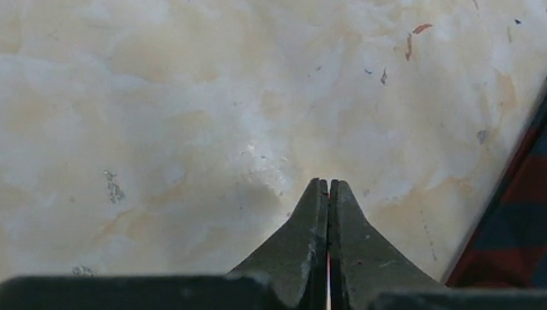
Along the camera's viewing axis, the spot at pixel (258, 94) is 6.8 inches out.
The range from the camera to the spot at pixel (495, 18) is 8.6 inches.
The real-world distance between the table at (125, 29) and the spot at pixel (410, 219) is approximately 5.0 inches.
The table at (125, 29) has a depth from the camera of 6.2 inches.
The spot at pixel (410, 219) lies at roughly 7.6 inches from the camera.
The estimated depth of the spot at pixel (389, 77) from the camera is 7.6 inches.
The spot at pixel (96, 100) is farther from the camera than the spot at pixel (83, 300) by 4.7 inches.
